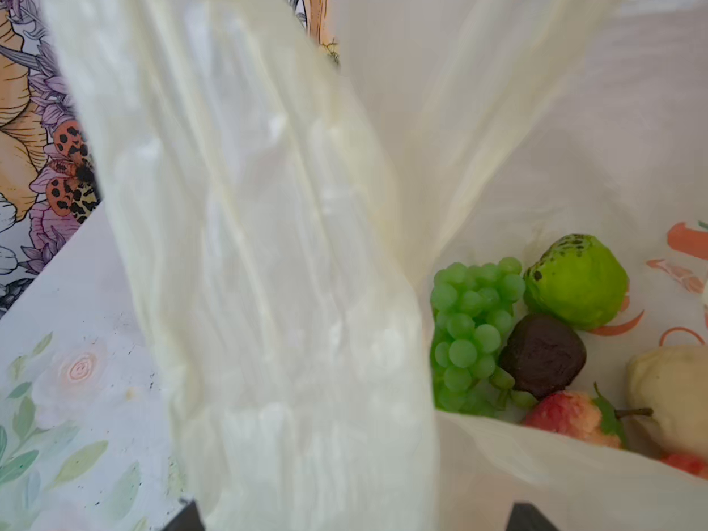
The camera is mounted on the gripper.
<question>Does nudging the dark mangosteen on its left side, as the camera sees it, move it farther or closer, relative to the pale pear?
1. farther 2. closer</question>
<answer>2. closer</answer>
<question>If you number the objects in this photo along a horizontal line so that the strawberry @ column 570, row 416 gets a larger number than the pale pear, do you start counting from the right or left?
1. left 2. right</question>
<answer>2. right</answer>
